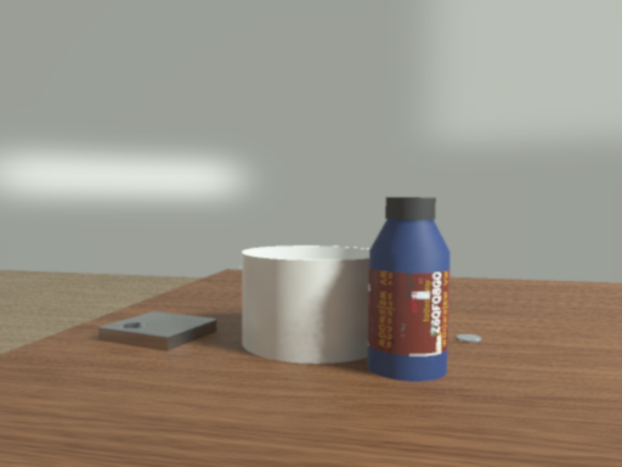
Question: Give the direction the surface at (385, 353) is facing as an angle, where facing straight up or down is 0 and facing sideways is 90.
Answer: 89°

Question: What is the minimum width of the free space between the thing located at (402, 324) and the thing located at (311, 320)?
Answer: 6 millimeters

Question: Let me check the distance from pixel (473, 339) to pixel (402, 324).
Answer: 112 millimeters

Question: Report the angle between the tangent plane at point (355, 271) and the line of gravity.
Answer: 0°

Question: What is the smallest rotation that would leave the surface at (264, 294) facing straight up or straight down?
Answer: 89°

